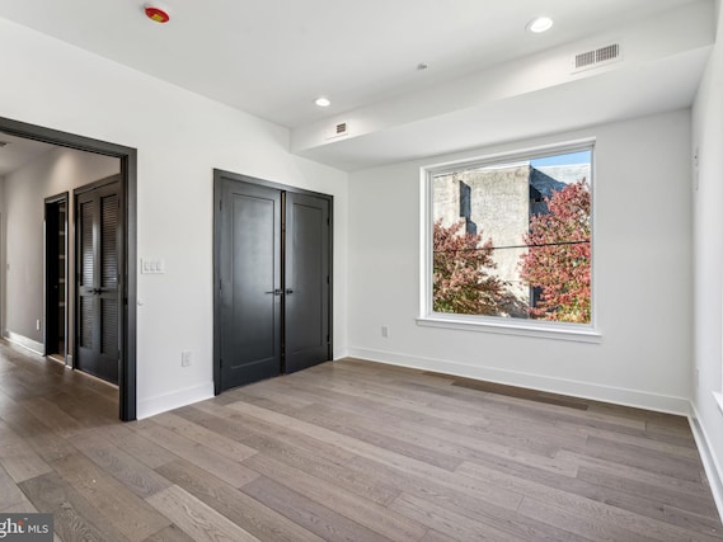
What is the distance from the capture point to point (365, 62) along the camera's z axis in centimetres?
298

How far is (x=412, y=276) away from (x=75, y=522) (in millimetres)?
3565

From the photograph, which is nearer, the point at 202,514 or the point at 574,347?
the point at 202,514

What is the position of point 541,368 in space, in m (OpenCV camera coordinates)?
(1.74, 0.94, 3.70)

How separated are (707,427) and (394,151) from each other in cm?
346

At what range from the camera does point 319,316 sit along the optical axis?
15.8ft

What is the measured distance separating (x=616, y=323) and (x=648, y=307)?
268 mm

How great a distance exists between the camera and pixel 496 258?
164 inches

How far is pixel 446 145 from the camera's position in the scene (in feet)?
13.1

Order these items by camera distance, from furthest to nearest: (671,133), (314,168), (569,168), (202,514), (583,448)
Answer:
(314,168) → (569,168) → (671,133) → (583,448) → (202,514)

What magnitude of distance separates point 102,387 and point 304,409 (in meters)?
2.19

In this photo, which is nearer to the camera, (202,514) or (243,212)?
(202,514)

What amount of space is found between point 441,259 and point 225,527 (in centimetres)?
345

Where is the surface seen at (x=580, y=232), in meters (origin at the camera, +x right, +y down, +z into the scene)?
(2.06, -0.36, 3.61)

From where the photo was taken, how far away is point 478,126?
3444 millimetres

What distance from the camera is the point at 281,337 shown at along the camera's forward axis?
14.3ft

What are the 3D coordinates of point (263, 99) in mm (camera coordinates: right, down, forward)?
(-908, -1599, 3652)

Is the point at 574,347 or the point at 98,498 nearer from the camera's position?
the point at 98,498

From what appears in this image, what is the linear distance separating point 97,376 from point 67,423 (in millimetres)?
1434

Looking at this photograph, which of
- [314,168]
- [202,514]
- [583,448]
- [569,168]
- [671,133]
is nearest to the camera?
[202,514]

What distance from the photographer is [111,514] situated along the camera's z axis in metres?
1.90

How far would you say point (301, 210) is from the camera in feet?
15.0

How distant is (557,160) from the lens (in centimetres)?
375
